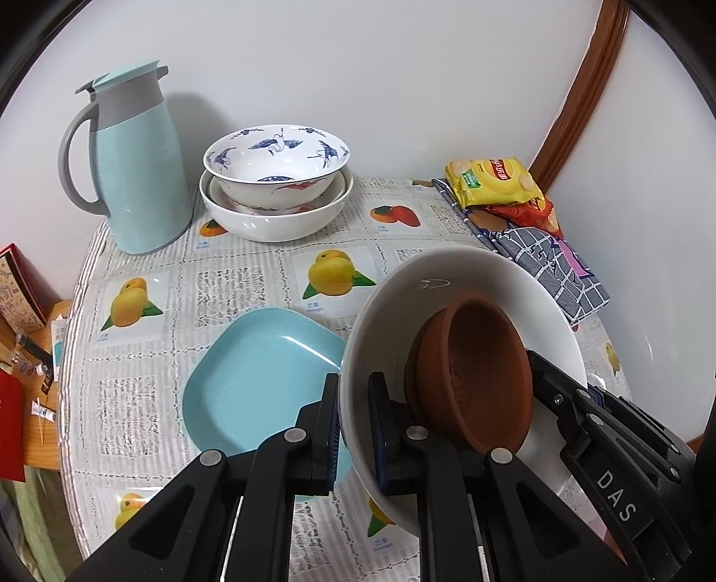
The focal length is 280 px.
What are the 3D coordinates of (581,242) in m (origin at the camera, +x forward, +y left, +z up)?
(0.507, -0.584, 0.176)

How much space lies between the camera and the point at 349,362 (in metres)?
0.082

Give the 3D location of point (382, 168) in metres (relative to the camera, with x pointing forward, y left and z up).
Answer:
(0.468, -0.054, 0.269)

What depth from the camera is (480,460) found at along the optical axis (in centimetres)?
6.8

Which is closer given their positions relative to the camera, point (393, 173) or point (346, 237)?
point (346, 237)

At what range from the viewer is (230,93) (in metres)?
0.264

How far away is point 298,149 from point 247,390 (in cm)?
32.9

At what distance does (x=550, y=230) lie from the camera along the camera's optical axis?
447mm

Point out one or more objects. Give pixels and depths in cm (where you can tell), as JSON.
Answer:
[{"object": "large plain white ceramic bowl", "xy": [474, 286]}, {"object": "square pale-blue plate", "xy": [259, 380], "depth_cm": 21.9}, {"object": "wider white bowl", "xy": [277, 219], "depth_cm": 25.5}, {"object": "grey handle", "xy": [66, 155]}, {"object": "blue-and-white crane-patterned porcelain bowl", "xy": [274, 156], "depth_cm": 34.5}]

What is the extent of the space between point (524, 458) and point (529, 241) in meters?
0.402

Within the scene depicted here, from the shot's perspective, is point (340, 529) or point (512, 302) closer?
point (512, 302)

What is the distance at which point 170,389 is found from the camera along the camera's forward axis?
0.672 ft

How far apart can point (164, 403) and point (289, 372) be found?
0.125 m

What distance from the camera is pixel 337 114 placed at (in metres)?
0.353

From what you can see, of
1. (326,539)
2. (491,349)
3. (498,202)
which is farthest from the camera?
(498,202)

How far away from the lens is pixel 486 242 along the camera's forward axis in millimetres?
410

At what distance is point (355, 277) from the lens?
0.315 m

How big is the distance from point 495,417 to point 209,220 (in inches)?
15.11
